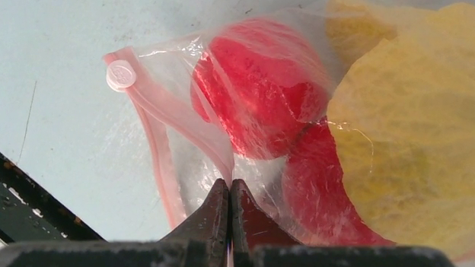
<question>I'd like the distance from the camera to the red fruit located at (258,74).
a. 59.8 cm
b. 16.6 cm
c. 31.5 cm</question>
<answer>b</answer>
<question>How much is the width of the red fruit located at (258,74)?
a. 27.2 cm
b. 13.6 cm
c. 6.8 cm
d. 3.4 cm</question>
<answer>c</answer>
